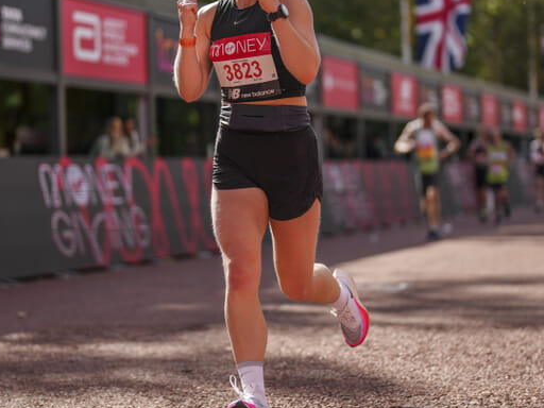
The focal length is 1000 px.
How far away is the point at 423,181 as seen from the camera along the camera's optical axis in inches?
638

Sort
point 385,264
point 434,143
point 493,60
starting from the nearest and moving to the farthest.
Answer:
1. point 385,264
2. point 434,143
3. point 493,60

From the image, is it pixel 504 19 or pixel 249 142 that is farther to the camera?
pixel 504 19

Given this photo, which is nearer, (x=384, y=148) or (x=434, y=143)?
(x=434, y=143)

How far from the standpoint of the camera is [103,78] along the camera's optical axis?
14086 mm

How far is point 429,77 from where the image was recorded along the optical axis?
28.5 meters

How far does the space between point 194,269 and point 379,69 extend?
12.9 m

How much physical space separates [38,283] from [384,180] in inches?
469

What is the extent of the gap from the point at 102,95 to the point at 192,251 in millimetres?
9015

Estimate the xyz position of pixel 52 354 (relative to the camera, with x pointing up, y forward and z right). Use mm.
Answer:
(-947, 6351, -1383)

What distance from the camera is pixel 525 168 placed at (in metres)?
33.4

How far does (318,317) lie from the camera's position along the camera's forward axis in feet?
25.3

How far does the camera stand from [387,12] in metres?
40.3

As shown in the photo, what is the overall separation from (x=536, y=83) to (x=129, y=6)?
5435cm

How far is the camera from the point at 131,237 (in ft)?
42.4

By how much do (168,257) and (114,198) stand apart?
1426mm

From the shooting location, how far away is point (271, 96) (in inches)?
163

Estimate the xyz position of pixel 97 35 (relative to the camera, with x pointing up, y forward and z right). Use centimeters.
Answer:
(234, 1390, -242)

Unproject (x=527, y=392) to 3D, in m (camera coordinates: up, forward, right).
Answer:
(-0.88, 4.67, 1.19)

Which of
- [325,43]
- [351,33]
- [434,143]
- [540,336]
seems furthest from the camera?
[351,33]

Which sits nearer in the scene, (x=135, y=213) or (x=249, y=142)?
(x=249, y=142)

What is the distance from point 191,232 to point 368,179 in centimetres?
738

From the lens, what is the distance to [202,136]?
1992 cm
